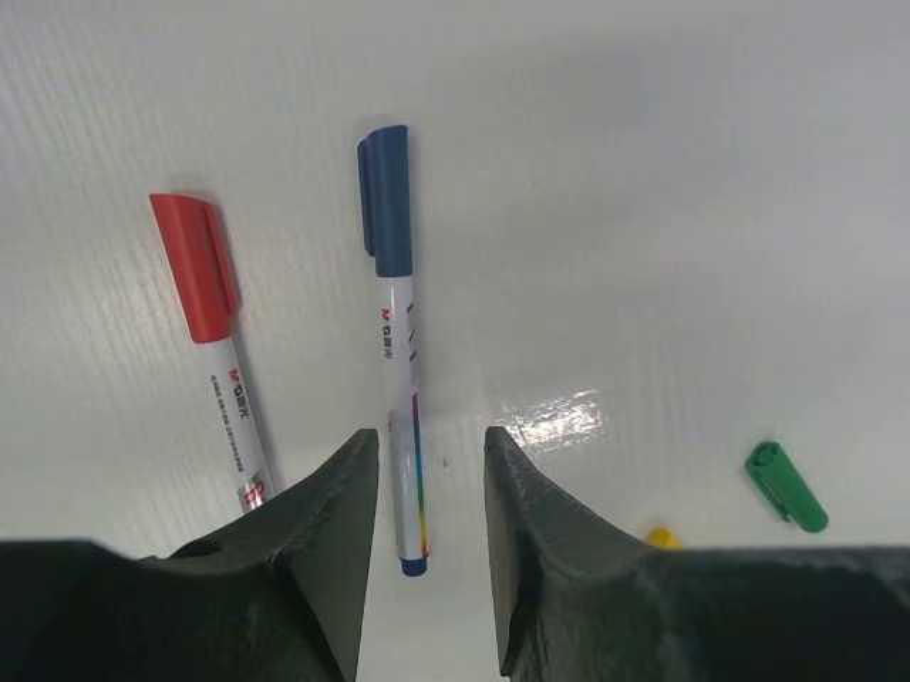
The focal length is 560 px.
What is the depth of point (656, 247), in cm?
18.1
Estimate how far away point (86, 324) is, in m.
0.157
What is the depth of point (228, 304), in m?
0.160
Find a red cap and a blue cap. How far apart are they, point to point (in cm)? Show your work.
Red cap: pixel (196, 273), depth ≈ 15.1 cm
Blue cap: pixel (390, 206), depth ≈ 15.5 cm
Gap across the image ≈ 5.6 cm
Depth gap = 15.5 − 15.1 = 0.4 cm
Distance = √(gap across the image² + depth gap²) = √(5.6² + 0.4²) = 5.6 cm
